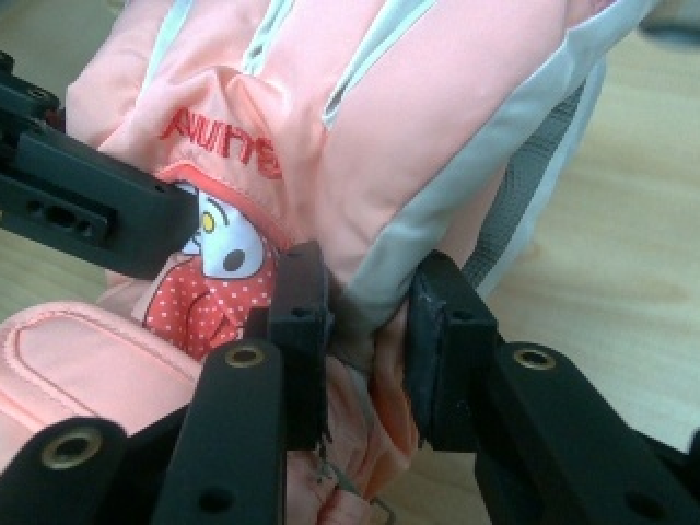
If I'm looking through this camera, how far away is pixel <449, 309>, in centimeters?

7.8 cm

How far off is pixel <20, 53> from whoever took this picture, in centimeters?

23.9 cm

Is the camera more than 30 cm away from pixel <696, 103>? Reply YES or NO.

NO

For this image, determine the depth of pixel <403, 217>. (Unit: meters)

0.086 m

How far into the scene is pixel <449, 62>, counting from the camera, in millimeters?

78 mm

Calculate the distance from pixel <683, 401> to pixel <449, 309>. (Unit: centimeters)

13.0 cm

